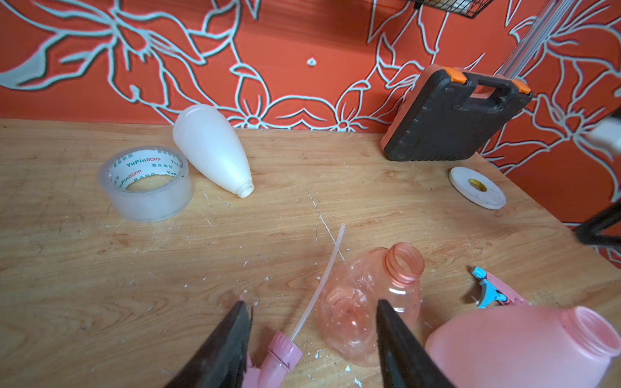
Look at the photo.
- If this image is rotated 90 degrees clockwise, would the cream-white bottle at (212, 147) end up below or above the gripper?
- Above
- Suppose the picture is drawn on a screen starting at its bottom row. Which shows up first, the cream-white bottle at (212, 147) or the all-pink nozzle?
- The all-pink nozzle
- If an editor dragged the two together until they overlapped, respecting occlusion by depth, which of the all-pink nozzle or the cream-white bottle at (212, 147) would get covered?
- The cream-white bottle
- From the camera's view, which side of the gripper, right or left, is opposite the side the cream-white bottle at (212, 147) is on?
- Right
